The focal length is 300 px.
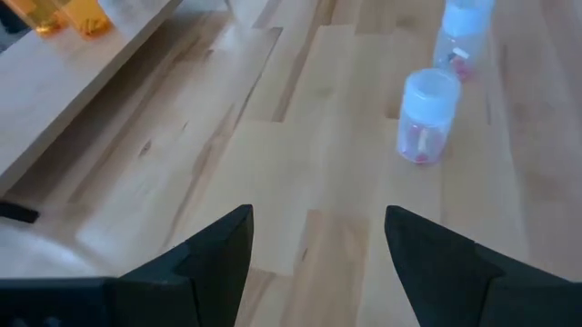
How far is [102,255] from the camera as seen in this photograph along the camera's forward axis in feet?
0.882

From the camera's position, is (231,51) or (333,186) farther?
(231,51)

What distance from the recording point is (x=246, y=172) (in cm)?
29.3

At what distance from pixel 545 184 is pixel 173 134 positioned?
0.363 meters

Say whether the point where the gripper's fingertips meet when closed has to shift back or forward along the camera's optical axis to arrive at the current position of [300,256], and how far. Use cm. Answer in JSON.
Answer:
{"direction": "forward", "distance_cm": 13.2}

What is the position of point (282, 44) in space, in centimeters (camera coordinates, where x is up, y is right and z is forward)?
(16.5, -1.5, 39.9)

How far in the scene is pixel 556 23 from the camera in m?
0.335

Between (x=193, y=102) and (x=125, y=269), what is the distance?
20.0 cm

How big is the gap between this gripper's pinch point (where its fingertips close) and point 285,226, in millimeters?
153

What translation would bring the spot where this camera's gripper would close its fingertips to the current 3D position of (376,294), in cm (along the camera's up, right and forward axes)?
(-7.7, 5.2, 10.9)

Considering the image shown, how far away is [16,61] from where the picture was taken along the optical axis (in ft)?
1.256

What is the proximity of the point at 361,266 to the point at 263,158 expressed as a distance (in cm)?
13.9

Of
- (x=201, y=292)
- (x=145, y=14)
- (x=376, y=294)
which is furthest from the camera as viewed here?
(x=145, y=14)

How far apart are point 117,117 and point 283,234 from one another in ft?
0.882

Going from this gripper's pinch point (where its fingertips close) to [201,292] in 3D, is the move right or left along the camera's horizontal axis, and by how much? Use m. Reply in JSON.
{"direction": "left", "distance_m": 0.030}

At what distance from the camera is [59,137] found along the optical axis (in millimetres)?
362

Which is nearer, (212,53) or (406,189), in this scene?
(406,189)

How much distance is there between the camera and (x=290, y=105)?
0.332 m

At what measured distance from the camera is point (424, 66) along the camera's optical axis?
13.08 inches

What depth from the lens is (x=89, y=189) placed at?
31.3 cm

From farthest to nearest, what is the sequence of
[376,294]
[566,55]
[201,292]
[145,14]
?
[145,14], [566,55], [376,294], [201,292]

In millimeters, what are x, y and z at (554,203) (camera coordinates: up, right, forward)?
(-31, 208, 232)

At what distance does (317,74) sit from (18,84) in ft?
1.180

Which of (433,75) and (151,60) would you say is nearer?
(433,75)

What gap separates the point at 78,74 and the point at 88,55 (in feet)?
0.116

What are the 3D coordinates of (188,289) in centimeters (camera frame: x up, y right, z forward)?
(-2.4, -2.0, 5.6)

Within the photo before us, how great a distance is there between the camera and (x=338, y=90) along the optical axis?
0.334 meters
